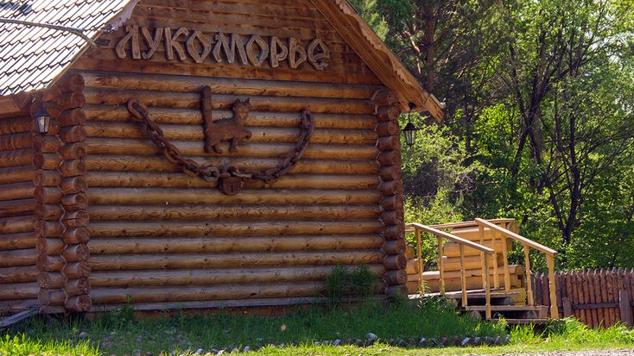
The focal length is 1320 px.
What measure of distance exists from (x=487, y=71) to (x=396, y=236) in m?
25.0

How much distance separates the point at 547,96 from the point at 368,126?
88.7 ft

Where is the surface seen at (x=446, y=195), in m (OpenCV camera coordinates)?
(3.96, 0.52, 40.25)

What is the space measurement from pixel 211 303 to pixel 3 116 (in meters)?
3.87

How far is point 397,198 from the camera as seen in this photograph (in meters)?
20.7

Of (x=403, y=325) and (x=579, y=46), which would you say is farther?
(x=579, y=46)

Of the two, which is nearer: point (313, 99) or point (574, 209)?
point (313, 99)

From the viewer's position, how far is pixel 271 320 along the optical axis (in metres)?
18.2

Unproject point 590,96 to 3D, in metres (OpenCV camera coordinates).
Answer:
(9.56, -2.87, 46.16)

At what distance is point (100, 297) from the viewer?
1749 cm

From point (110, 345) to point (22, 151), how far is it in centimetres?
346

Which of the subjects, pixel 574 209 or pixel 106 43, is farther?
pixel 574 209

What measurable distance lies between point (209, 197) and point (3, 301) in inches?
126

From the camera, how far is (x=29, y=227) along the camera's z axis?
56.8ft

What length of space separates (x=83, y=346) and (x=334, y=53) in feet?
23.8

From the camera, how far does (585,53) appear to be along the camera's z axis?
151ft

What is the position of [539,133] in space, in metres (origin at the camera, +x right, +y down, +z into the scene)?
(7.88, -1.59, 46.82)

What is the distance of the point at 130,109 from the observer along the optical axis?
58.4 ft

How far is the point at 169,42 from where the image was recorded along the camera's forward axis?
18.3 meters

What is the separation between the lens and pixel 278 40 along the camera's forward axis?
1952 cm

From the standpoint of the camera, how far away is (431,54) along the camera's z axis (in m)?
42.5
